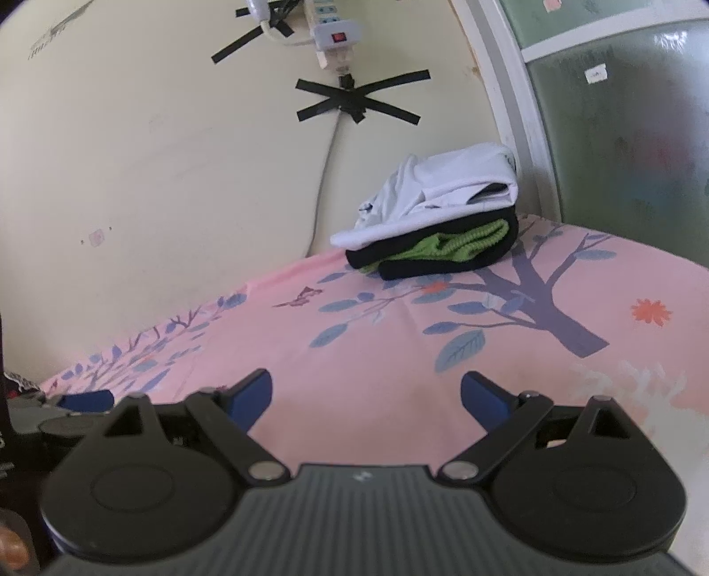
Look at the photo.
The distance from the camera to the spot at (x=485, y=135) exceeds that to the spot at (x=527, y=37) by 7.2 inches.
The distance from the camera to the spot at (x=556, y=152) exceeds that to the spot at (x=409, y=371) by 8.5 inches.
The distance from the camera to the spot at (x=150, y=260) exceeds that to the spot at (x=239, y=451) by 16.7 inches.
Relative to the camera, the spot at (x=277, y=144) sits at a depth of 18.8 inches.
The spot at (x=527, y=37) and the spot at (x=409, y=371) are 21.0 inches apart.
